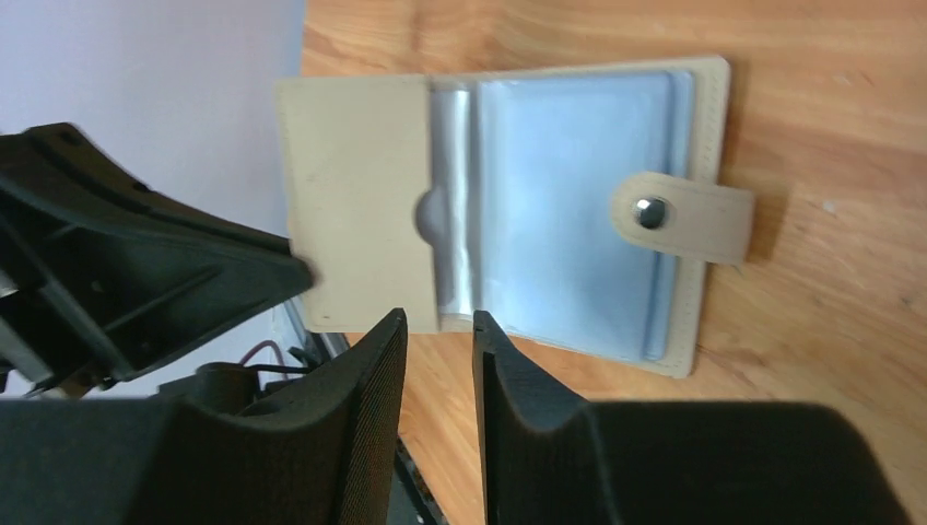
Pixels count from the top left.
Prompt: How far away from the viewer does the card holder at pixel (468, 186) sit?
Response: 181 mm.

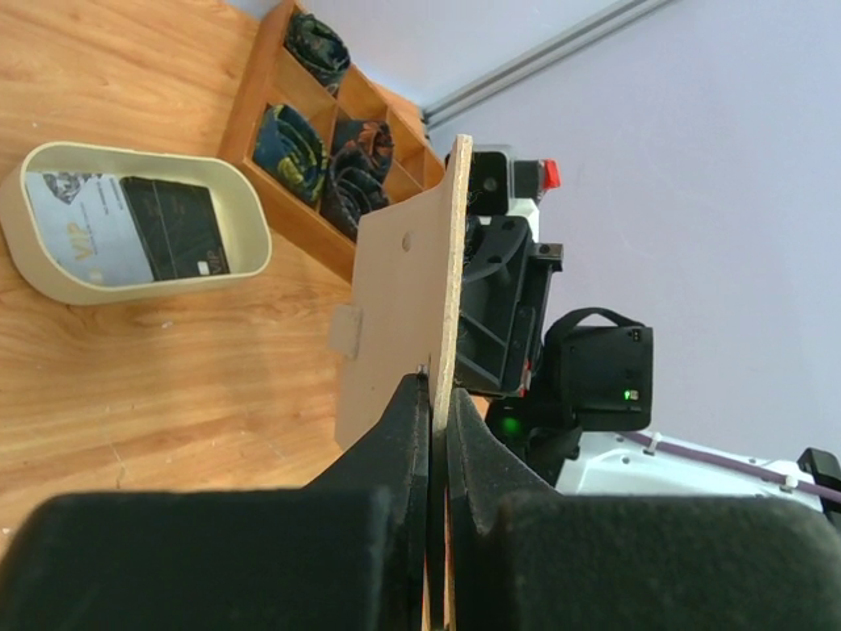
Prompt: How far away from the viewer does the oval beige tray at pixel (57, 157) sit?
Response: 373 mm.

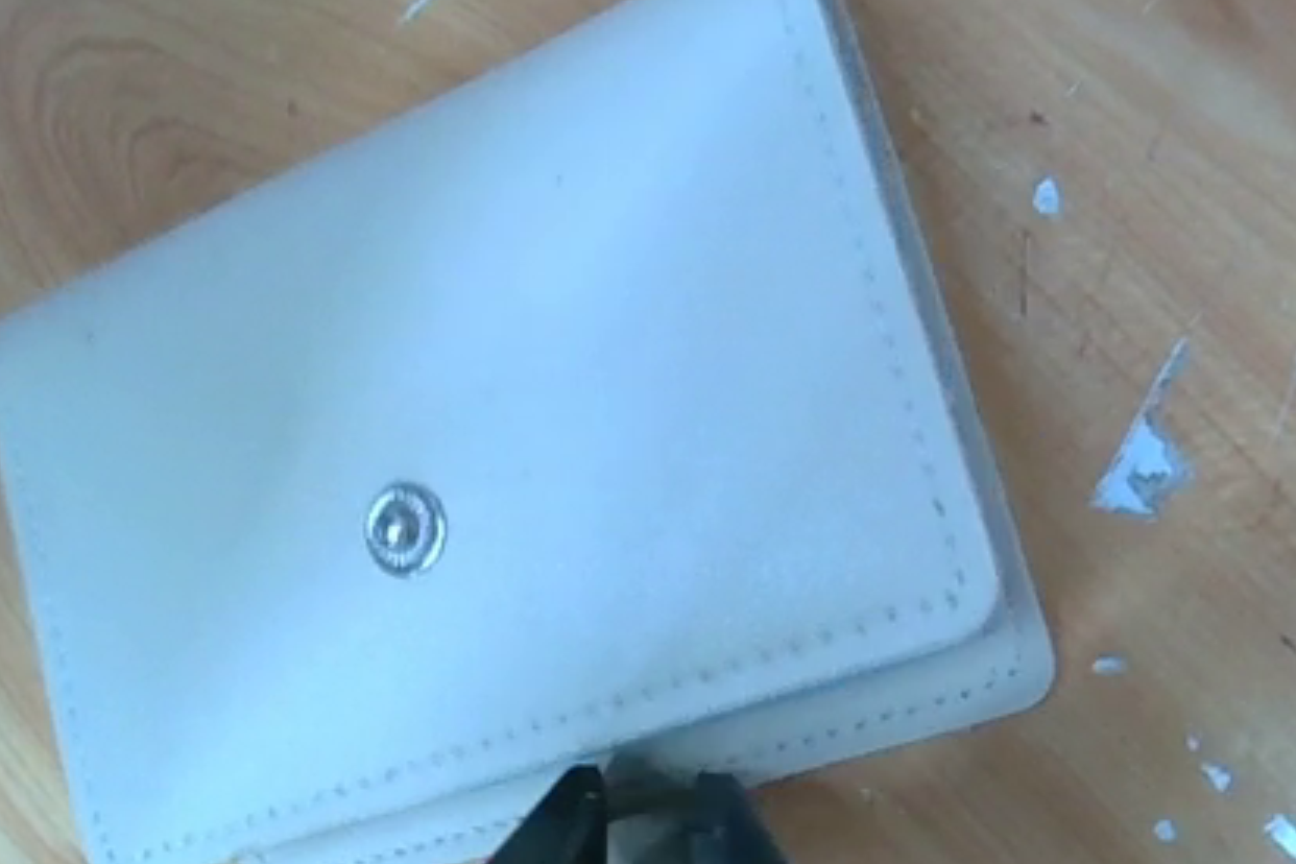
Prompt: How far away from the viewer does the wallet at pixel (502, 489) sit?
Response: 127 mm.

